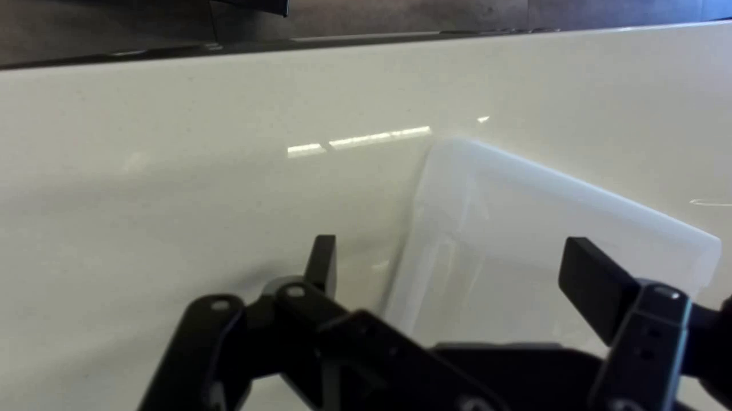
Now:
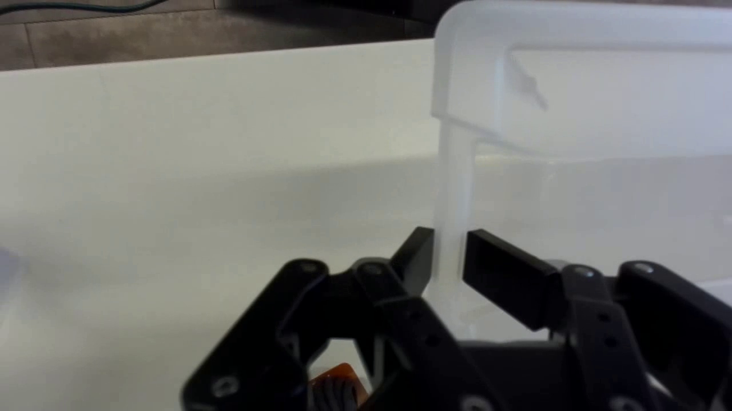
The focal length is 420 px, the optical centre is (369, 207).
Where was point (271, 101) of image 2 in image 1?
[6, 162]
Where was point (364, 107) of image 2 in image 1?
[198, 158]
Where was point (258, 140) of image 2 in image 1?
out of view
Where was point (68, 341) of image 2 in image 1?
out of view
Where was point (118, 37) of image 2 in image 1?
out of view
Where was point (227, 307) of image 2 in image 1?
out of view
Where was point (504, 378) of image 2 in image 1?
on the gripper
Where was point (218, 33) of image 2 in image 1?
out of view
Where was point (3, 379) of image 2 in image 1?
out of view
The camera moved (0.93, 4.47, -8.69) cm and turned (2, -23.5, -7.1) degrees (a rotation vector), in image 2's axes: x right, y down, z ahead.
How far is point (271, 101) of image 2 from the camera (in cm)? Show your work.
In image 1: (6, 162)
Lens distortion: small
With the camera's turn undone = (6, 162) rotated by (-2, 23.5, 7.1) degrees = (244, 159)
Parallax in y = 159 − 101 = 58 px
Pixels from centre = 159 − 207 = -48 px
Depth = (focal length × move down − pixels from centre × move ahead) ÷ parallax = (420 × 4.47 − (-48) × (-8.69)) ÷ 58 = (1877.4 − 417.12) ÷ 58 = 1460.28 ÷ 58 = 25.2 cm
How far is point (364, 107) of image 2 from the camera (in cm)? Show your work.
In image 1: (198, 158)
Lens distortion: small
With the camera's turn undone = (198, 158) rotated by (-2, 23.5, 7.1) degrees = (385, 167)
Parallax in y = 167 − 107 = 60 px
Pixels from centre = 167 − 207 = -40 px
Depth = (focal length × move down − pixels from centre × move ahead) ÷ parallax = (420 × 4.47 − (-40) × (-8.69)) ÷ 60 = (1877.4 − 347.6) ÷ 60 = 1529.8 ÷ 60 = 25.5 cm
